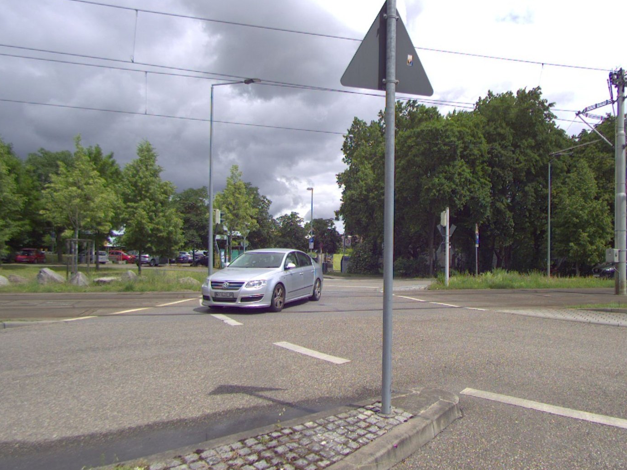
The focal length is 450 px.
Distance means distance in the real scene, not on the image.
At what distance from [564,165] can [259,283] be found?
35593mm

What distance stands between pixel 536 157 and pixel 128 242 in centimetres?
3272

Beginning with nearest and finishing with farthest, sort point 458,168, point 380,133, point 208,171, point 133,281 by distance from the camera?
point 380,133 < point 133,281 < point 208,171 < point 458,168

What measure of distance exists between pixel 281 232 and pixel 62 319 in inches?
2748

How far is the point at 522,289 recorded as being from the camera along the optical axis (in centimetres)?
1593

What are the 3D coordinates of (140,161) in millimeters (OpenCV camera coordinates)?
(-11207, -4539, 29589)

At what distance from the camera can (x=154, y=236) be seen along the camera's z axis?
29686mm

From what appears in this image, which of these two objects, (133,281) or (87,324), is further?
(133,281)

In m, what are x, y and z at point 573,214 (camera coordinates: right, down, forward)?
(19.05, -1.44, 32.23)

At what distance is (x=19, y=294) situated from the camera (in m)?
12.8

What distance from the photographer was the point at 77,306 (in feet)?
34.8

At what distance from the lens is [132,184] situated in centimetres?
2944

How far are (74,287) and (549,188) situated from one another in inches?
1365

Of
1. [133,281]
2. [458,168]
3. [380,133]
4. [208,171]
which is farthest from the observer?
[458,168]

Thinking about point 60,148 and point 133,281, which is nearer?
point 133,281

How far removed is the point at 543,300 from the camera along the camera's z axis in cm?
1248

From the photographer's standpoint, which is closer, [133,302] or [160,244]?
[133,302]

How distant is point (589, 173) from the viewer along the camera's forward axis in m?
32.7

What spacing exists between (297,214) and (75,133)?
60.8m

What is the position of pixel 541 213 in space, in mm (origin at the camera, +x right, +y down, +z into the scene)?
(19628, -1777, 37919)

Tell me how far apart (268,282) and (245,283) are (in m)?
0.51

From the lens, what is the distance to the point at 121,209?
2811 centimetres

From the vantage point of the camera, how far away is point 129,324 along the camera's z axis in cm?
807
